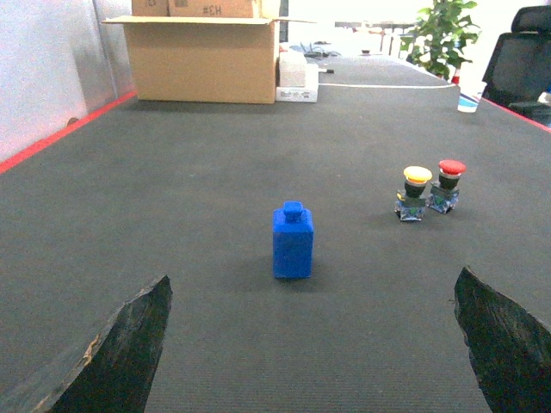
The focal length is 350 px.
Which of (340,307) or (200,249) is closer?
(340,307)

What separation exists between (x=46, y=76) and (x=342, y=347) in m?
0.95

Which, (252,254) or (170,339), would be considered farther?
(252,254)

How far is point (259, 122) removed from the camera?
0.96 m

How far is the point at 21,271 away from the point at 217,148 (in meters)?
0.46

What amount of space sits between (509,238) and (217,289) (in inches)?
16.18

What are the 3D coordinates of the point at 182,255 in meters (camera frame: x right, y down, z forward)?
(-0.133, 0.052, 0.455)

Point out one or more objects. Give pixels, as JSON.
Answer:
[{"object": "cardboard box", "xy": [202, 56]}]

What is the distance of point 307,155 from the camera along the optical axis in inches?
29.93

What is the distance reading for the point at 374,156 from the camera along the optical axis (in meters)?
0.77

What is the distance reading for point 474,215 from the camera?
548mm

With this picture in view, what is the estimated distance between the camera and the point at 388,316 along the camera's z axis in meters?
0.37

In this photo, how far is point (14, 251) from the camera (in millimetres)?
459

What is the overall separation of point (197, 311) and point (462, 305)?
12.61 inches

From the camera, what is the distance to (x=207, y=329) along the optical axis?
1.159 ft

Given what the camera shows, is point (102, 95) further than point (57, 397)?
Yes

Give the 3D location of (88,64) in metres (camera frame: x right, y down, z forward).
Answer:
(-0.572, -0.441, 1.008)

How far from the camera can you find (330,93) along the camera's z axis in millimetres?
1289
